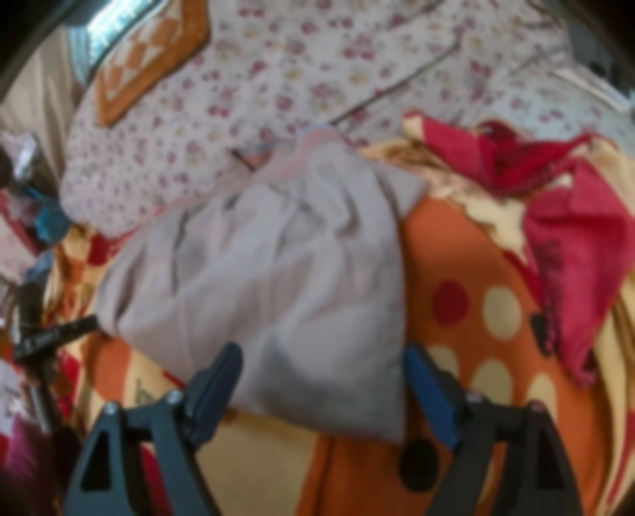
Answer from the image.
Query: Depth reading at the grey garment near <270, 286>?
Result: It's 15.1 centimeters away.
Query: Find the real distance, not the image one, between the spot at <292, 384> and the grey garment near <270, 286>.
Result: That's roughly 6.1 centimeters.
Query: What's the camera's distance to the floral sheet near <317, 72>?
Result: 28.0 centimeters, roughly.
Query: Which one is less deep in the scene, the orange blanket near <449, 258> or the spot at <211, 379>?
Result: the spot at <211, 379>
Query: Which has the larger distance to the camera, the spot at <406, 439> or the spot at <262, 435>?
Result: The spot at <262, 435> is more distant.
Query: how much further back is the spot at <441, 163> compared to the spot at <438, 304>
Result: Something like 9.3 centimeters.
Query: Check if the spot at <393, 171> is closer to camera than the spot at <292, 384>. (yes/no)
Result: No
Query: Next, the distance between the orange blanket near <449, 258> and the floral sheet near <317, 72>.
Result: It comes to 34.4 centimeters.
